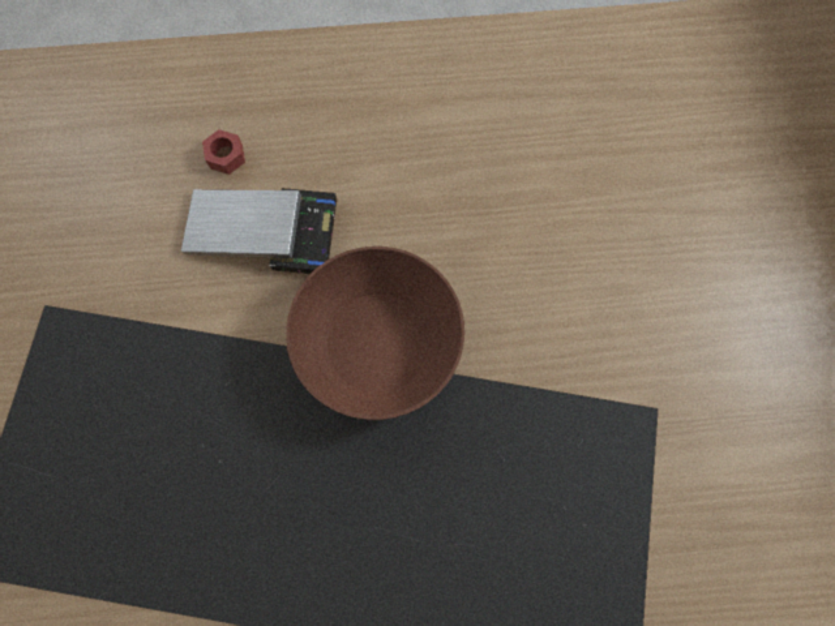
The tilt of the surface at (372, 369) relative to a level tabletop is 0°.
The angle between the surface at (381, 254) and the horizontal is 75°.
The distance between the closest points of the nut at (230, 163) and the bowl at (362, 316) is 14cm.
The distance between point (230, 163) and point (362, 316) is 18cm.
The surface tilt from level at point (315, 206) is 0°.
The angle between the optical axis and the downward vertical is 16°.
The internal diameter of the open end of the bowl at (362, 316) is 13cm.
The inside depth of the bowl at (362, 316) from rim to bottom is 4cm.
